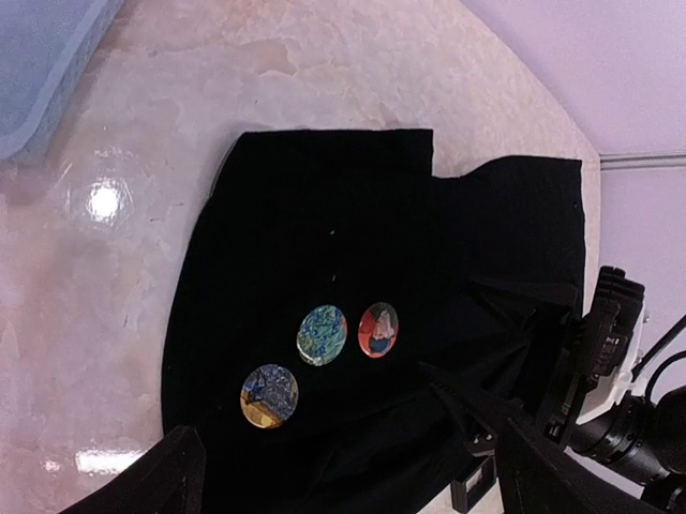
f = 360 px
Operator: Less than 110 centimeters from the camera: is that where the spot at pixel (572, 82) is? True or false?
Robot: True
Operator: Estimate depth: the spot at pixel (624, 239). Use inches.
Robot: 27.1 inches
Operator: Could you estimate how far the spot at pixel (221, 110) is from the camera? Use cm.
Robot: 20.9 centimeters
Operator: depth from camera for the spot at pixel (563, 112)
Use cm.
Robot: 54.0 centimeters
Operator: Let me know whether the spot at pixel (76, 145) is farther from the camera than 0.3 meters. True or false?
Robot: False
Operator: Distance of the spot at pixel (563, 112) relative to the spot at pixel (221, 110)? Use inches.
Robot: 23.1 inches
